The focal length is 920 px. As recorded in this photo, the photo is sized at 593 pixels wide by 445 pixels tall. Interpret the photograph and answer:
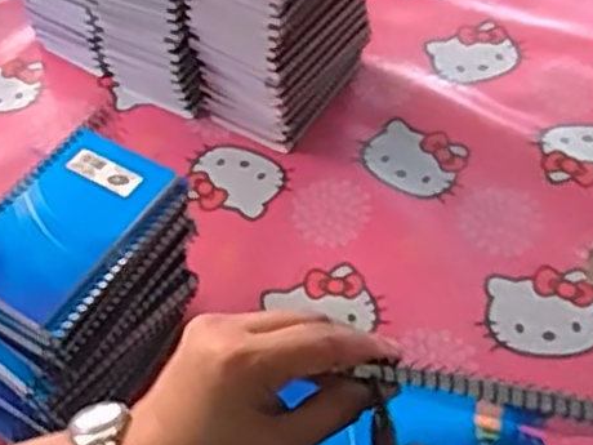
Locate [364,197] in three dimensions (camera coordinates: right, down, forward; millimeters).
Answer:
(53, -22, 754)

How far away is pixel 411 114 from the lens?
80.4 cm

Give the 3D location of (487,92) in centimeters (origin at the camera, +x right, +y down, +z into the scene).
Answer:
(16.6, -11.7, 82.4)

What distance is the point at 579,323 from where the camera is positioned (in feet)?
2.237

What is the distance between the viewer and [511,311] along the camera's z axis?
2.258 feet

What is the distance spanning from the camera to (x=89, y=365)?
0.558 m

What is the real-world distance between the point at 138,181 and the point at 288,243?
0.185 meters

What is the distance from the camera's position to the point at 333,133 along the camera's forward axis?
2.591 ft

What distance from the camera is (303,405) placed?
16.13 inches

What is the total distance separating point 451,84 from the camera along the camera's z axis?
0.831 meters

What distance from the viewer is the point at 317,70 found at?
0.767 m

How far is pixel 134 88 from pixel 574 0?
16.79 inches

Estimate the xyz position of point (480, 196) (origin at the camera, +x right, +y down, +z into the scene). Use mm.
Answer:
(143, -23, 751)

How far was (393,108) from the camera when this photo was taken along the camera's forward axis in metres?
0.807
